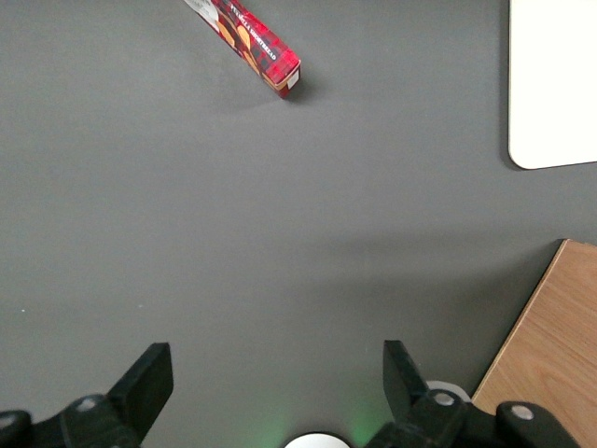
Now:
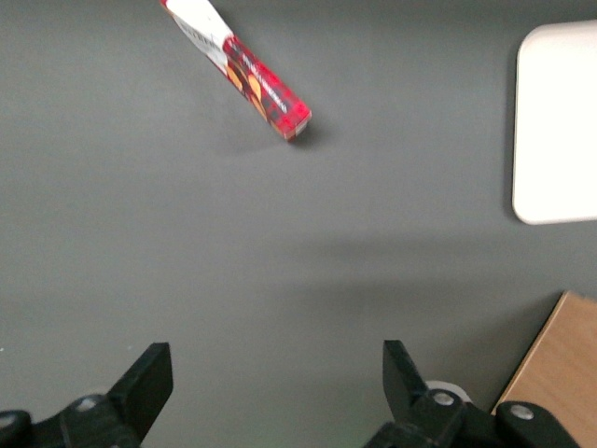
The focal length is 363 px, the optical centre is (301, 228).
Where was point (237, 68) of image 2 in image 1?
[227, 22]
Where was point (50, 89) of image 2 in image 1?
[50, 54]
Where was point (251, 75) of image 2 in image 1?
[240, 25]
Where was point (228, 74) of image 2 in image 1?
[219, 30]
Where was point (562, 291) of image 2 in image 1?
[561, 239]
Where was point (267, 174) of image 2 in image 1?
[262, 130]
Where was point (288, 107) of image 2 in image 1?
[277, 54]
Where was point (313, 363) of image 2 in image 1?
[316, 317]
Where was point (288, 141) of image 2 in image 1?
[281, 94]
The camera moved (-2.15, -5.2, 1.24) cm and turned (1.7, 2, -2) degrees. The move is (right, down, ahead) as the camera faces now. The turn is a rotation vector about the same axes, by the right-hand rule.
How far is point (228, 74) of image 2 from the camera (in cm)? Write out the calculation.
Match in image 1: (219, 30)
Lens distortion: small
Corrected for the turn = (219, 30) rotated by (-1.7, -2, 2) degrees = (214, 39)
Shift in y = 39 - 74 = -35 px
Pixels from centre = 39 - 228 = -189 px
Depth = (focal length * move down - pixels from centre * move ahead) / shift = (363 * (-5.2) - (-189) * 1.24) / (-35) = (-1887.6 - (-234.36)) / (-35) = -1653.24 / (-35) = 47.2 cm
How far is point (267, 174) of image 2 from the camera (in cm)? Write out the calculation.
Match in image 1: (262, 130)
Lens distortion: small
Corrected for the turn = (262, 130) rotated by (-1.7, -2, 2) degrees = (253, 140)
Shift in y = 140 - 174 = -34 px
Pixels from centre = 140 - 228 = -88 px
Depth = (focal length * move down - pixels from centre * move ahead) / shift = (363 * (-5.2) - (-88) * 1.24) / (-34) = (-1887.6 - (-109.12)) / (-34) = -1778.48 / (-34) = 52.3 cm
